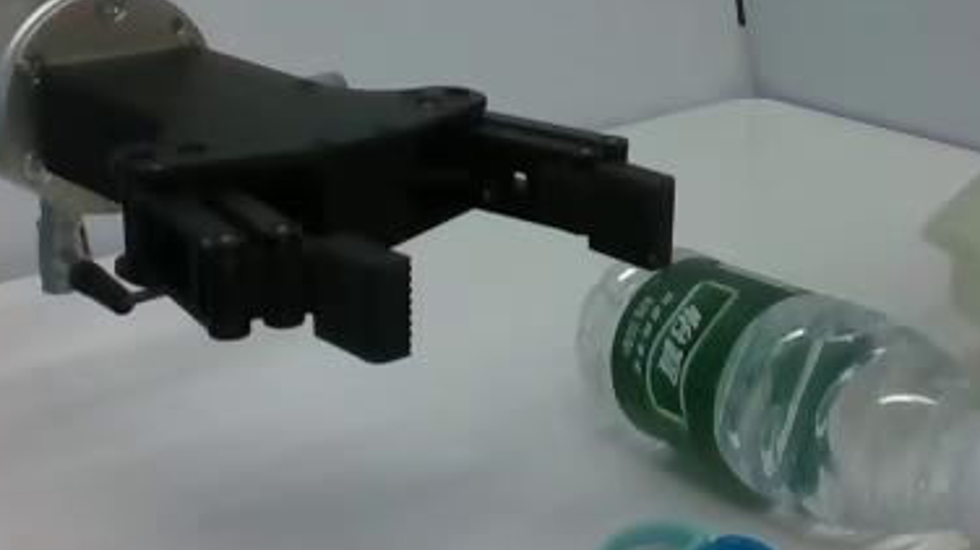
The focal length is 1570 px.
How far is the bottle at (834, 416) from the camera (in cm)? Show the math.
Real size ≈ 5.8 cm
Edges: (796, 512), (876, 314)
Size in pixels = √((876 - 796)² + (512 - 314)²) = 214 px
Depth = focal length · real size / size in pixels = 1570 · 5.8 / 214 = 42.6 cm
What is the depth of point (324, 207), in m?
0.31
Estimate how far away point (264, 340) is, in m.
0.66
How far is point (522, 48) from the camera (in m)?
0.91
